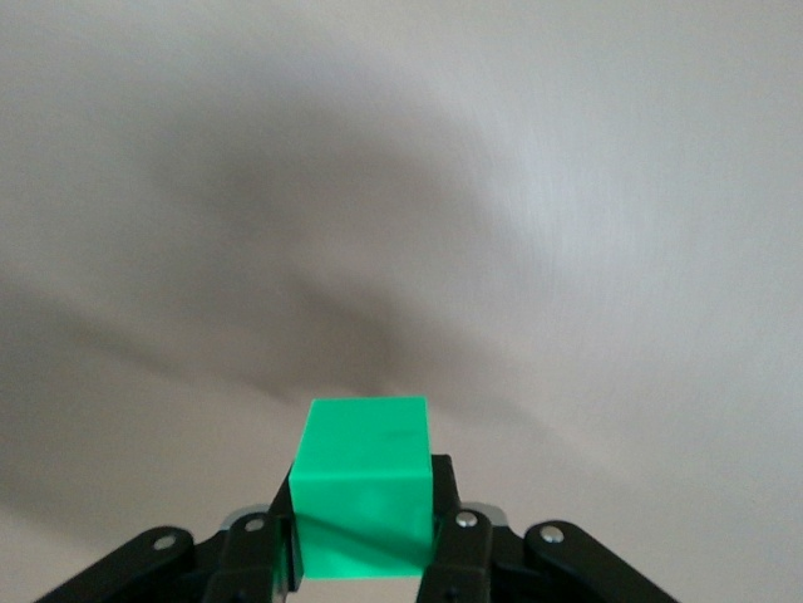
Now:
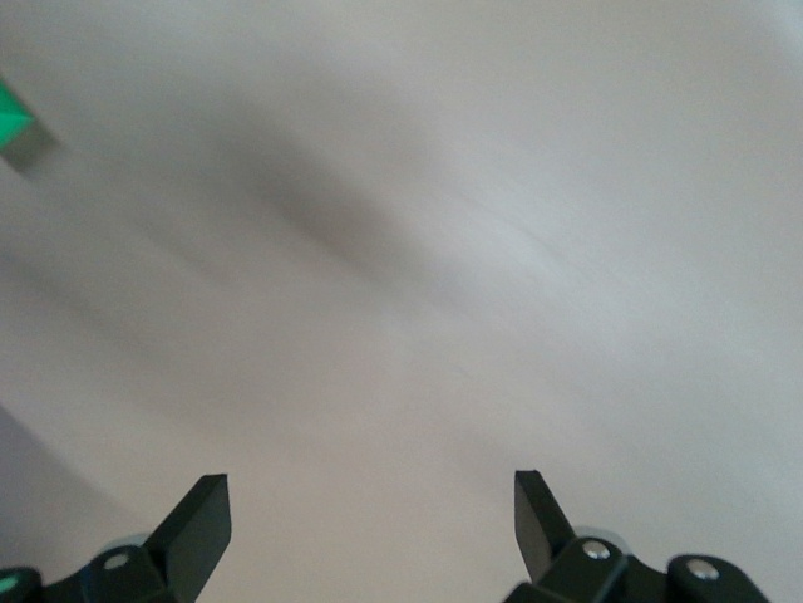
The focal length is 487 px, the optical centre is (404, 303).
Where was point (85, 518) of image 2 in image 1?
out of view
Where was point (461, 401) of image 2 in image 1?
[253, 64]
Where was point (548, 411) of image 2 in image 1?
[423, 67]
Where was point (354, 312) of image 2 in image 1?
out of view
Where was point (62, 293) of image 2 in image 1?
out of view
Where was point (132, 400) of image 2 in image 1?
out of view
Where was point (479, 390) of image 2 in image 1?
[283, 33]
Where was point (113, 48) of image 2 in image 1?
out of view
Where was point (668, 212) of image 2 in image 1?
out of view
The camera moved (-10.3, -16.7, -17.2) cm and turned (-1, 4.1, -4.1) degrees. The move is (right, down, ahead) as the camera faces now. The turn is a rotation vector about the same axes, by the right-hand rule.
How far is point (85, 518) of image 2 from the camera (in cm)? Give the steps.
Same point in image 1: out of view, so can't triangulate
Depth by eye ≈ 38.0 cm
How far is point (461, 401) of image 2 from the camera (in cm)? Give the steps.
Same point in image 1: (253, 64)
Lens distortion: small
Corrected for the turn = (253, 64) rotated by (1, -4.1, 4.1) degrees = (231, 36)
Shift in y = 36 - 401 = -365 px
Pixels from centre = 36 - 303 = -267 px
Depth = (focal length * move down - pixels from centre * move ahead) / shift = (487 * (-16.7) - (-267) * (-17.2)) / (-365) = (-8132.9 - 4592.4) / (-365) = -12725.3 / (-365) = 34.9 cm
